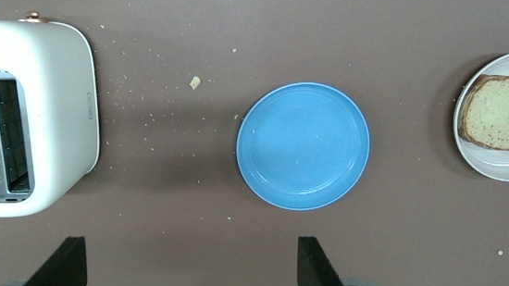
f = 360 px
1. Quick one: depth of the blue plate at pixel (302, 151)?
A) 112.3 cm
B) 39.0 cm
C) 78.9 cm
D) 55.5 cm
D
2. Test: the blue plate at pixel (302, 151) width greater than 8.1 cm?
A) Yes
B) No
A
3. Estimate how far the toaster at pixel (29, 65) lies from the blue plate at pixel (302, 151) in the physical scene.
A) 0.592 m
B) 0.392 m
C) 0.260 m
B
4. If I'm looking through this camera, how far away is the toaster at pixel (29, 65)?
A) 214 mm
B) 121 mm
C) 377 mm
C
